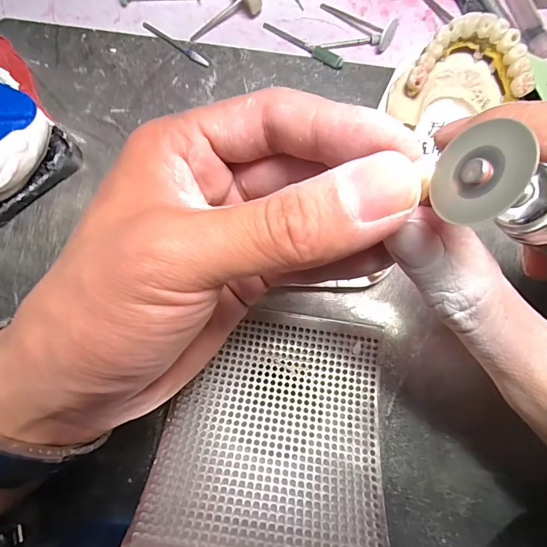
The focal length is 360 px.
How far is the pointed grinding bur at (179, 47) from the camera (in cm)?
21.6
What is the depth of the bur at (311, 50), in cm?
21.4
